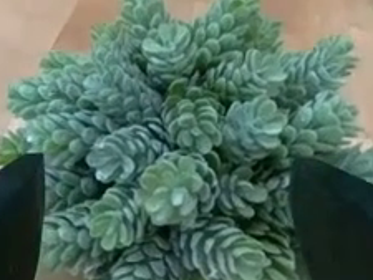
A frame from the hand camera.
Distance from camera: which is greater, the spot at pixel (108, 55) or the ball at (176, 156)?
spot at pixel (108, 55)

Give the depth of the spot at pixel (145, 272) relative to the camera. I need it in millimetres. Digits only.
171

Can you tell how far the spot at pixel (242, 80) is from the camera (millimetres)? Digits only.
184

